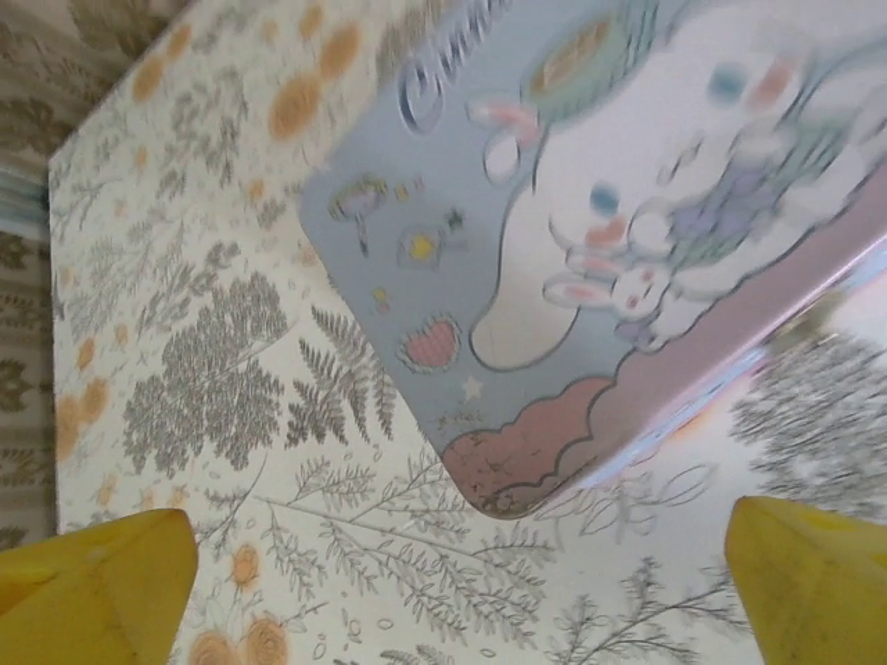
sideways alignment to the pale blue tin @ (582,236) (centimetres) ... right: 3.0
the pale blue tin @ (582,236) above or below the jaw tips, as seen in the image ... above
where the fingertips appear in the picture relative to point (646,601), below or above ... above
